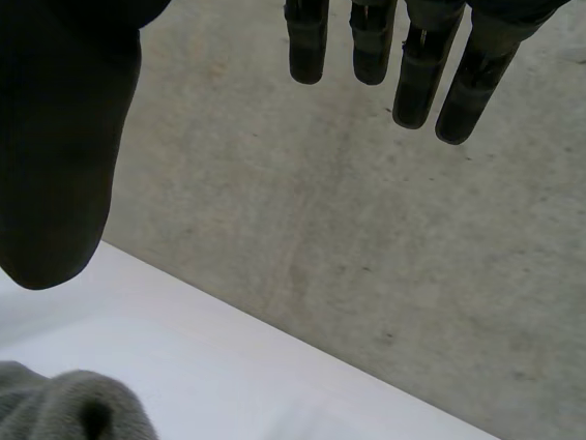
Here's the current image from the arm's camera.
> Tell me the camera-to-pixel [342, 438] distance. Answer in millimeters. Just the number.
511
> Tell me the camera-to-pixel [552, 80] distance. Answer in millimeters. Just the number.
586
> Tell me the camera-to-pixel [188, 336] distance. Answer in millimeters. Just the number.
625
